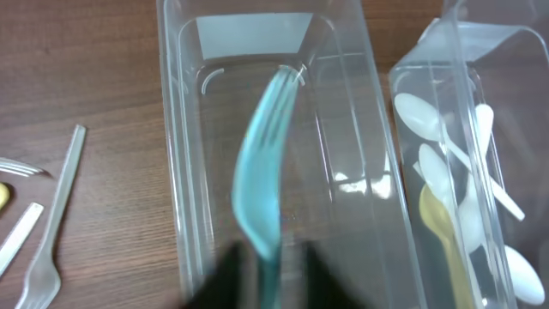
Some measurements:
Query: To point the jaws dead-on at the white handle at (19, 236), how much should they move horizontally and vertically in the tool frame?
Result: 0.203 metres left, 0.082 metres down
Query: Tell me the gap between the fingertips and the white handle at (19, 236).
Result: roughly 0.239 metres
